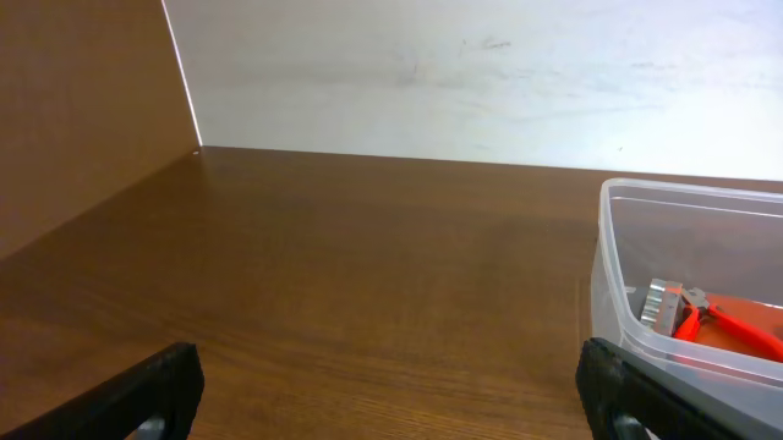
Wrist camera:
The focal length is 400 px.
> How far must you still advance to be level with the red-handled pliers near (751, 335)? I need it in inches.
approx. 5.8 in
> Does the end effector have to travel left to line up with the red-handled pliers near (751, 335)? True or false?
false
